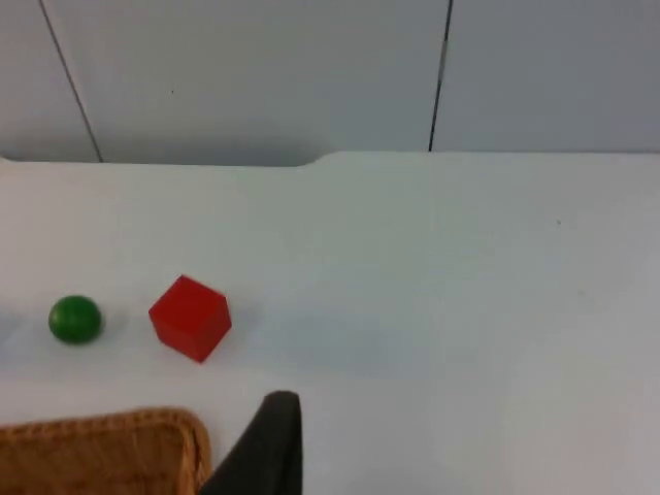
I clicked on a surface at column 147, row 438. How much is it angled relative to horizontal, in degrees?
74°
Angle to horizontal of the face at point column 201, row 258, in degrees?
0°
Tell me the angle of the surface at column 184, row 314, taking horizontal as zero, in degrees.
1°
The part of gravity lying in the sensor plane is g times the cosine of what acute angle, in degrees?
49°
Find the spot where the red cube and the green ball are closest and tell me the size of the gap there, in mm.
53 mm
